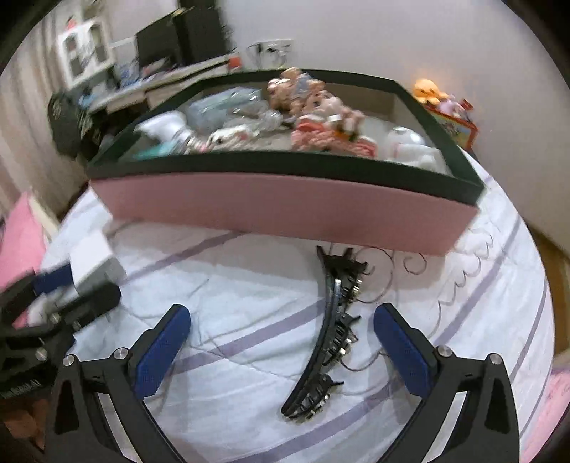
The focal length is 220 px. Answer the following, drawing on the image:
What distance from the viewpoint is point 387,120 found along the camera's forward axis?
0.227 m

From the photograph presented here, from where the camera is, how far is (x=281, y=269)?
0.123 m

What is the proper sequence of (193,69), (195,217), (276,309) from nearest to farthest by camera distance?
(276,309), (195,217), (193,69)

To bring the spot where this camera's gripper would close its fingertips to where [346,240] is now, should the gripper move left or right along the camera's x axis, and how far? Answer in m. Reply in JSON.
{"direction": "right", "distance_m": 0.036}

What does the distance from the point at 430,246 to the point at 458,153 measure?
0.210 feet

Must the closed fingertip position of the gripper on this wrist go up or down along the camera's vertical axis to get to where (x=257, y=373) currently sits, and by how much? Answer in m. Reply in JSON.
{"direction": "down", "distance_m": 0.024}

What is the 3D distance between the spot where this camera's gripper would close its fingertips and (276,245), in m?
0.036

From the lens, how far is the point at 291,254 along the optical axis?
12.8 cm

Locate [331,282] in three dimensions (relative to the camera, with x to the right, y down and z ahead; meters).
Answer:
(0.026, 0.019, 0.108)

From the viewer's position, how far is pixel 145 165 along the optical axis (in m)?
0.104

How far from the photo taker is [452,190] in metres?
0.076

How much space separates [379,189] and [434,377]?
3.11 inches

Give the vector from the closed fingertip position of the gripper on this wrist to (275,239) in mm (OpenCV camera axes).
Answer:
(-4, -39, 5)

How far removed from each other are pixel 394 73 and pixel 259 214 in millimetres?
1284

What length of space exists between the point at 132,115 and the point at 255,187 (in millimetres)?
2038

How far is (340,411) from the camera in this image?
0.251ft

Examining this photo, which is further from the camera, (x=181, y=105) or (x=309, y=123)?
(x=181, y=105)

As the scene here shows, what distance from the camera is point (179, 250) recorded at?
5.32 inches

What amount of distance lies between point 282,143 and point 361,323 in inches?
6.66

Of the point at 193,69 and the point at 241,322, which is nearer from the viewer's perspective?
the point at 241,322

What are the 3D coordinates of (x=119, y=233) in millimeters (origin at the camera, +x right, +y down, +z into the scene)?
(-135, -9, 149)

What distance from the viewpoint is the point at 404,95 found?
7.04 inches

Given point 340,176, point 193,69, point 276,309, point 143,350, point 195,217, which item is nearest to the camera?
point 143,350

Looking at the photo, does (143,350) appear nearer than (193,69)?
Yes

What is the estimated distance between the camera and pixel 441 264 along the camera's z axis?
11.2 cm

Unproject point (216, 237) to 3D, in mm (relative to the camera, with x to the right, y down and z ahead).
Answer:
(-41, -4, 139)

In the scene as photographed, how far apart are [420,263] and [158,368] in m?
0.147
